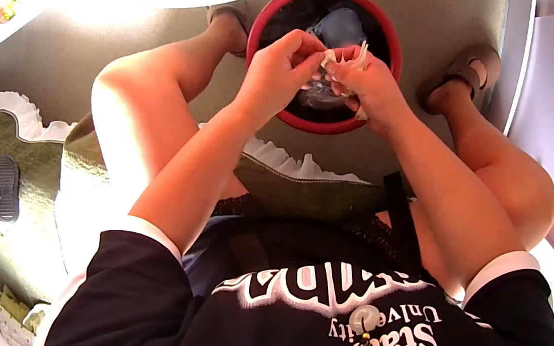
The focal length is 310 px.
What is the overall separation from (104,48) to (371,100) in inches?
34.76

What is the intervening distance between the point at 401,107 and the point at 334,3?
216mm

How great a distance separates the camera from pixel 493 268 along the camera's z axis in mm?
240

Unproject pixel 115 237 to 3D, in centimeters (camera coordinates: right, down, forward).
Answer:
(-15.2, 6.2, 25.9)

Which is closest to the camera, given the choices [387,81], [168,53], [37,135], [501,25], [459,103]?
[387,81]

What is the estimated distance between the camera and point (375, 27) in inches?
16.31

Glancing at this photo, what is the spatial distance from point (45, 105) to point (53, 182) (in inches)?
25.27

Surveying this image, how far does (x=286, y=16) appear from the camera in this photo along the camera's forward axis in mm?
438

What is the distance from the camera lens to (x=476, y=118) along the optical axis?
45.9cm

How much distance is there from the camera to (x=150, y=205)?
313 millimetres

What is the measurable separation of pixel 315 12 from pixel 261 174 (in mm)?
293

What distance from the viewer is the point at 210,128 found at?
0.335 meters

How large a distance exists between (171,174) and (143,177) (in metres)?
0.070

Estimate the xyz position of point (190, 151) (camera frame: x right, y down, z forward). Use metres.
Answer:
(-0.094, -0.023, 0.327)

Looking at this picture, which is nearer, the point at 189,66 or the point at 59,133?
the point at 189,66

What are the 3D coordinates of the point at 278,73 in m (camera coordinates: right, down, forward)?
(0.003, -0.110, 0.331)

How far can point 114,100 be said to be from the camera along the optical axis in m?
0.338

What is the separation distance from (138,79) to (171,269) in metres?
0.239

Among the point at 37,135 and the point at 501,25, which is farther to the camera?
the point at 37,135

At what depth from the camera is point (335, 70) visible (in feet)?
1.143

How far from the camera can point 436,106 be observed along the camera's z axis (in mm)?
617

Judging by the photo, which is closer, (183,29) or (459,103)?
(459,103)

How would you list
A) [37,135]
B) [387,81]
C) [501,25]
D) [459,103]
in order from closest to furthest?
[387,81]
[459,103]
[501,25]
[37,135]
